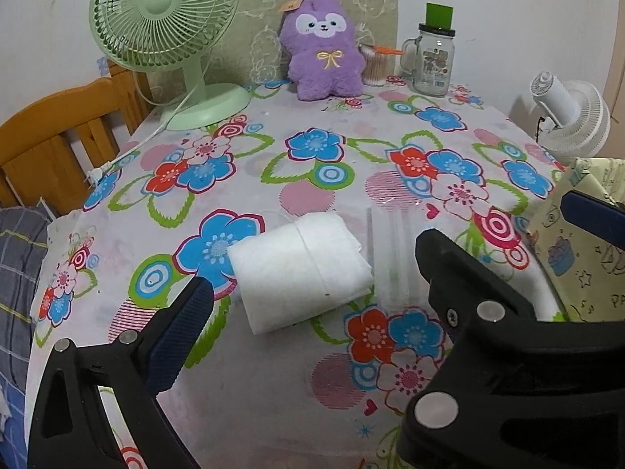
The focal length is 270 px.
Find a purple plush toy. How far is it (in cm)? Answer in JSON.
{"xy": [322, 49], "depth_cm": 41.3}
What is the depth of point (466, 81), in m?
0.621
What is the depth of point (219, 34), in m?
0.314
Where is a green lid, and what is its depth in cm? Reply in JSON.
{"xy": [439, 16], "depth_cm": 38.5}
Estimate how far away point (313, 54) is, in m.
0.416
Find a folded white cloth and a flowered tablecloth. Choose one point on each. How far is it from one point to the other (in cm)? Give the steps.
Folded white cloth: pixel (301, 269), depth ≈ 17.7 cm
Flowered tablecloth: pixel (320, 167), depth ≈ 30.5 cm
Gap in the image plane ≈ 8.3 cm
Depth gap = 30.5 − 17.7 = 12.8 cm
Straight-line distance = √(gap in the image plane² + depth gap²) = √(8.3² + 12.8²) = 15.3 cm
